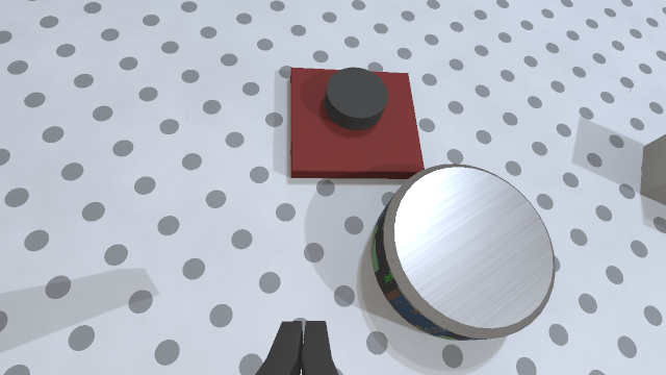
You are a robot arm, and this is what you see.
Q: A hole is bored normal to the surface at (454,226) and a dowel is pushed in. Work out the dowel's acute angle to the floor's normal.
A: 0 degrees
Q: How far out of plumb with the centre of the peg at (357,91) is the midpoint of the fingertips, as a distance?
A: 0.137m
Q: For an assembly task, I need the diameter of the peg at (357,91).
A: 0.037m
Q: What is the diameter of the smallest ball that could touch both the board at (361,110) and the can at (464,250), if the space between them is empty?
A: 0.006m
